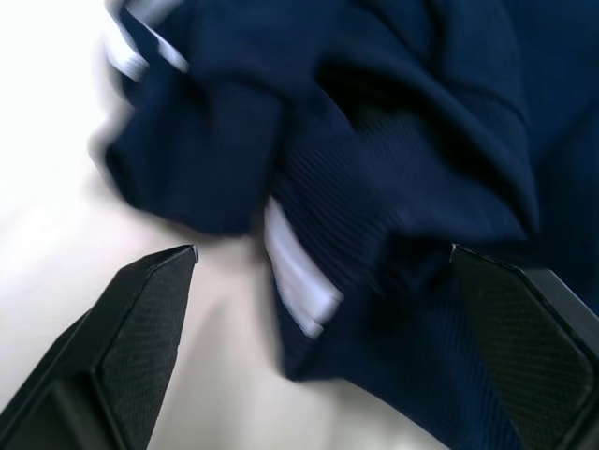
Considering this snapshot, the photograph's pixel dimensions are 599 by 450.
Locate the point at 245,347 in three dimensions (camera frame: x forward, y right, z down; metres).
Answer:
(0.109, -0.015, 0.036)

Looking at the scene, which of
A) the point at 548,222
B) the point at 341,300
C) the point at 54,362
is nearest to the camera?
the point at 54,362

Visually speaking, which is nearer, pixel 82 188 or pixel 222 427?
pixel 222 427

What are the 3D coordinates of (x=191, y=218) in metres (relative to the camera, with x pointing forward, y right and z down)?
(0.106, -0.030, -0.002)

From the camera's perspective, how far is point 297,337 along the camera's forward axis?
0.102 metres

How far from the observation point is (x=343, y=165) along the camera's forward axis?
0.345ft

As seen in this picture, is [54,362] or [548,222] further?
[548,222]

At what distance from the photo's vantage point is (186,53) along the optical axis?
0.123 m

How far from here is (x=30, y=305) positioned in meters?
0.098

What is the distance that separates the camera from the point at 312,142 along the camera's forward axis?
11.2 cm

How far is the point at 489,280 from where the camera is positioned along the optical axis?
0.082 m

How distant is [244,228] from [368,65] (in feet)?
0.218

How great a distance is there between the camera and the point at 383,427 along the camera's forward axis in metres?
0.105

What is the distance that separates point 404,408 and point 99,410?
7.5 centimetres

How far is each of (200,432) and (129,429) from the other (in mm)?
37

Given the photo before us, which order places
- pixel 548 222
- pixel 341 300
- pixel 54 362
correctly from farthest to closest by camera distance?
1. pixel 548 222
2. pixel 341 300
3. pixel 54 362

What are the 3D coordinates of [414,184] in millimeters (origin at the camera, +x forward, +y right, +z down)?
(101, 32, -11)

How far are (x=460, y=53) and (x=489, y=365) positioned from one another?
106 mm

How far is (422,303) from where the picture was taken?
4.08 inches

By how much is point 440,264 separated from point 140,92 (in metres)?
0.106

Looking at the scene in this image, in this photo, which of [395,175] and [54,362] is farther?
[395,175]

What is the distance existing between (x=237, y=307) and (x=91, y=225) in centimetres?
5.3

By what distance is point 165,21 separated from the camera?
13.7 centimetres
